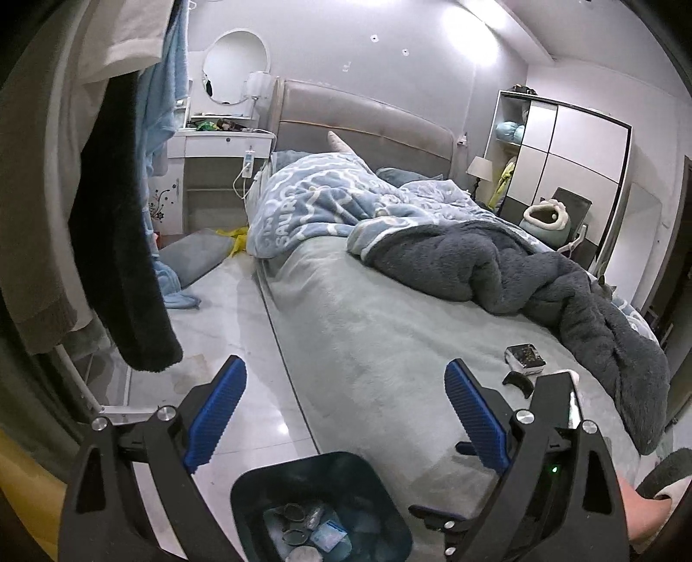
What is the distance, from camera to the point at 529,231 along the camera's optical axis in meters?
1.63

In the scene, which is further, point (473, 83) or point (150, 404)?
point (473, 83)

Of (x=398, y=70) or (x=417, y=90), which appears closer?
(x=398, y=70)

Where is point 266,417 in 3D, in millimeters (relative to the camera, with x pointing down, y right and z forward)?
(366, -215, 656)

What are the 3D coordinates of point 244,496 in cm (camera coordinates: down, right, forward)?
(31.1, -14.7, 28.0)

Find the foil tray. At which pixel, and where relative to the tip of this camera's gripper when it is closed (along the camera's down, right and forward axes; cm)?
[524, 358], offset (8.2, 29.3, 21.5)

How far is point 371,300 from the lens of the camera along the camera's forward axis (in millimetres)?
472

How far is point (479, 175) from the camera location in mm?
2150

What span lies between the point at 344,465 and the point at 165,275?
1.03 metres

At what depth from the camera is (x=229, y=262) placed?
131.7 centimetres

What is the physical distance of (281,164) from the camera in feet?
3.97

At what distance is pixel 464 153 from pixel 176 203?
2.40 meters

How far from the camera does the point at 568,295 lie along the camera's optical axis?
1.352ft

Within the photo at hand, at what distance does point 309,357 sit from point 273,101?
1507 mm

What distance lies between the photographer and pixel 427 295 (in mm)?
500

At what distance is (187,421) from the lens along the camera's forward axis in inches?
2.64

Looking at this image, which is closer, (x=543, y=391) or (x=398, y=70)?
(x=543, y=391)

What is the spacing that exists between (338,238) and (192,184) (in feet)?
4.17
